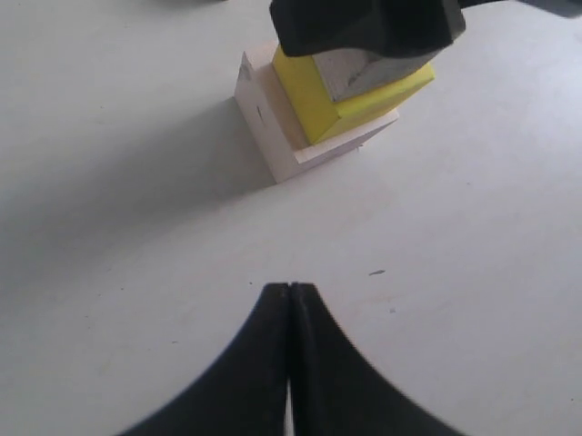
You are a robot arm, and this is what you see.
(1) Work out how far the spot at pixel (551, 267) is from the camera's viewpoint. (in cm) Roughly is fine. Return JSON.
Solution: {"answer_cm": 40}
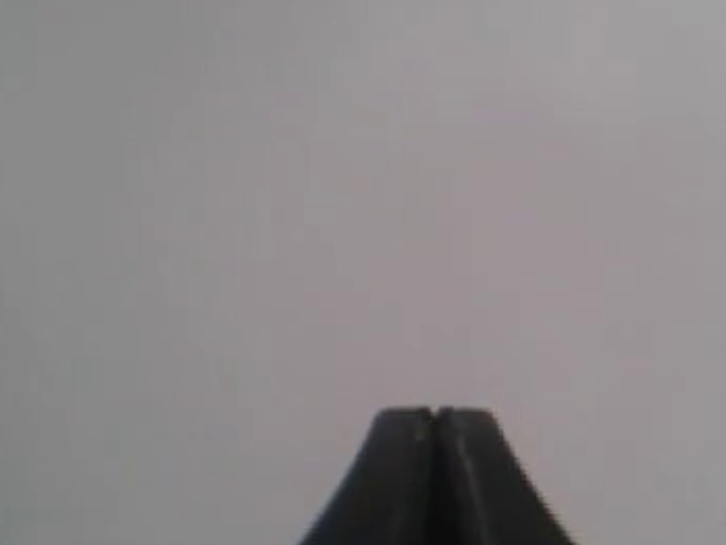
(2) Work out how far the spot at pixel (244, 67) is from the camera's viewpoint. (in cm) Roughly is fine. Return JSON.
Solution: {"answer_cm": 63}
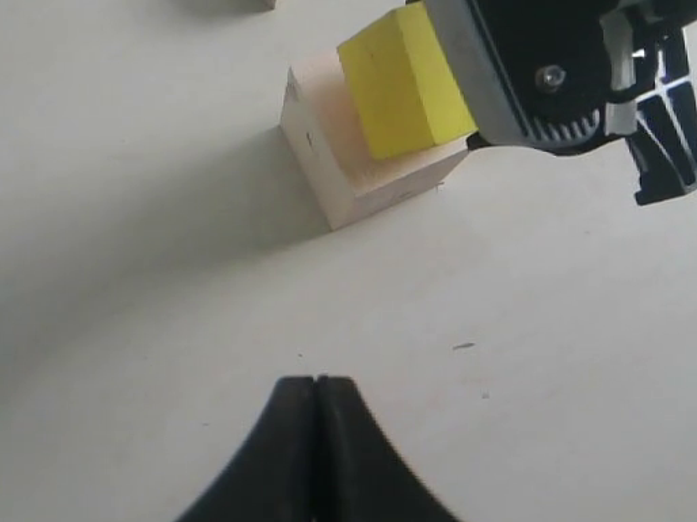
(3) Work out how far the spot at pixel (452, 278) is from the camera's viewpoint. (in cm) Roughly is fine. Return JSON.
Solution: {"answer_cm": 43}
